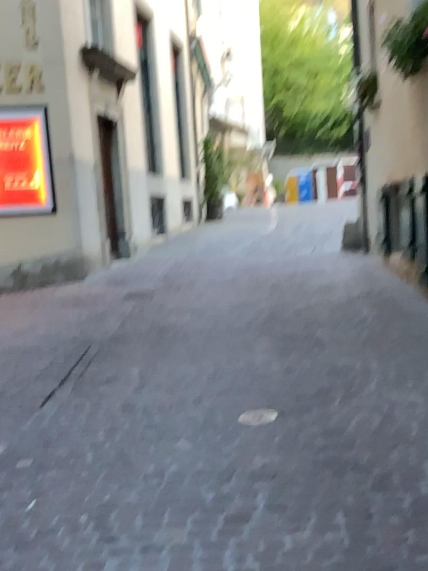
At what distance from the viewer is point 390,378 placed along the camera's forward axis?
4.66m

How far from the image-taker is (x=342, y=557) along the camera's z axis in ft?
9.16

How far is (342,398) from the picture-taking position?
449 centimetres

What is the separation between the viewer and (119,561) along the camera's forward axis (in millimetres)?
2899

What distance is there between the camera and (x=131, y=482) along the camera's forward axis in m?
3.65

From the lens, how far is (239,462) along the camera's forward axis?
380cm
